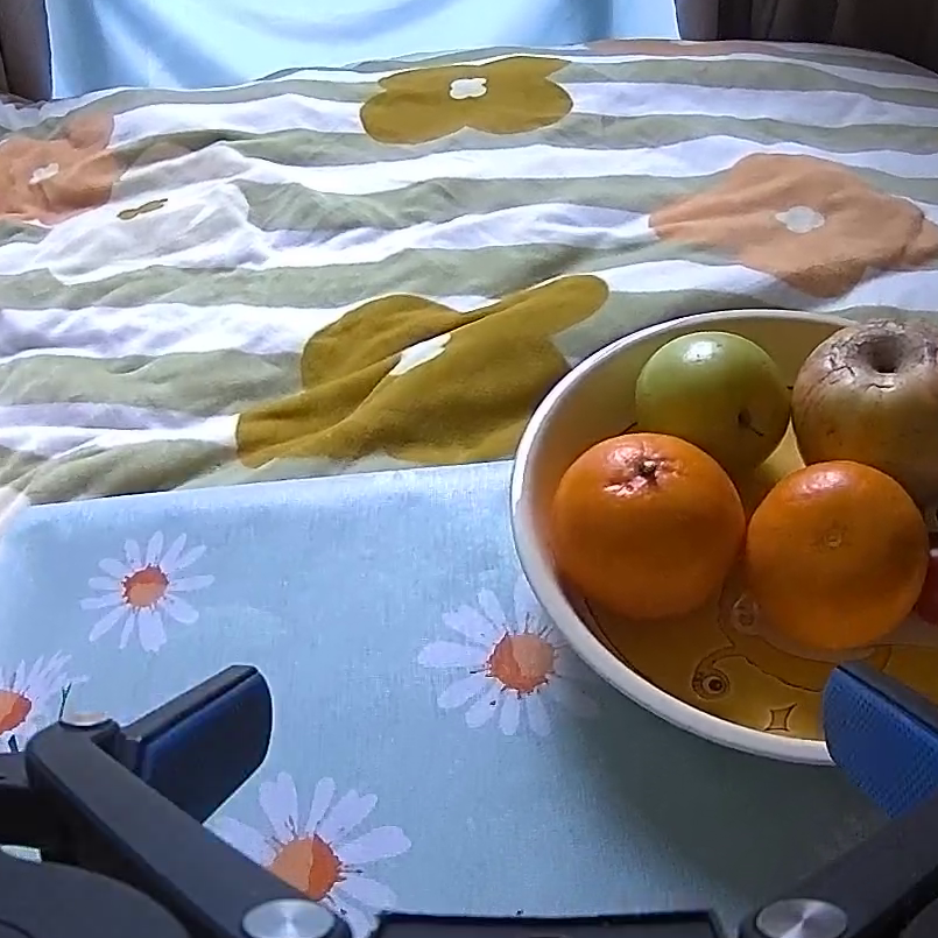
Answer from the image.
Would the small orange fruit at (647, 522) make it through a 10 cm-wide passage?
Yes.
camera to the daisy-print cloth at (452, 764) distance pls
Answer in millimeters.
It's roughly 255 mm from the lens.
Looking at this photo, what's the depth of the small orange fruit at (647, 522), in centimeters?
About 25.5 cm.
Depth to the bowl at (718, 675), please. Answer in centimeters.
Somewhere near 26.6 cm.
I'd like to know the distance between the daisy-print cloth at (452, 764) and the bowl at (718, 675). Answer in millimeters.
My estimate is 87 mm.
